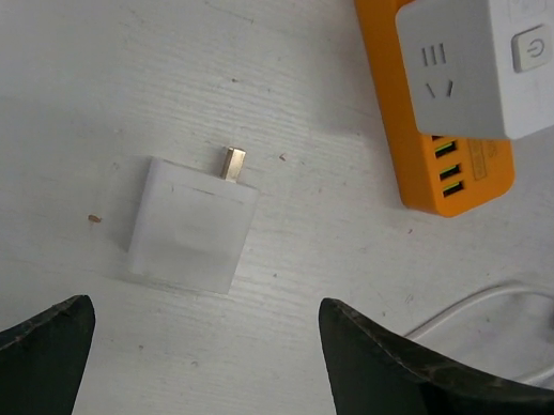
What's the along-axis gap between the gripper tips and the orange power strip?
9.3 centimeters
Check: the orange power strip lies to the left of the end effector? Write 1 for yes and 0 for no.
0
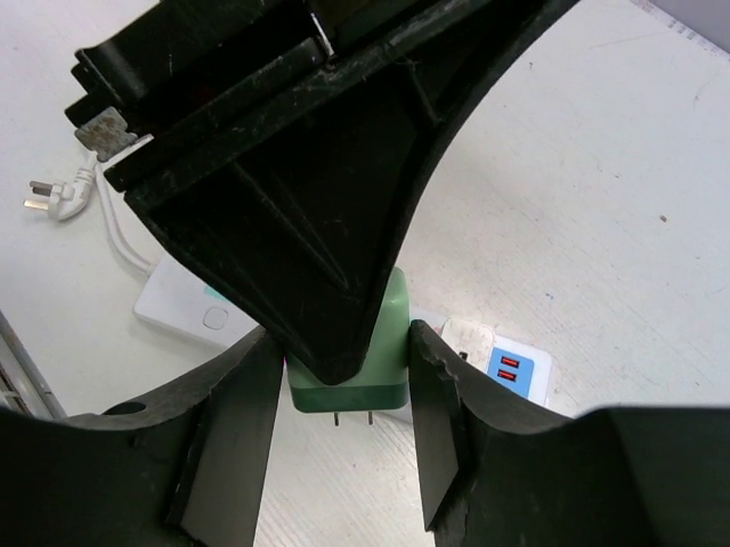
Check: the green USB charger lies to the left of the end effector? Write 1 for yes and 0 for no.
0
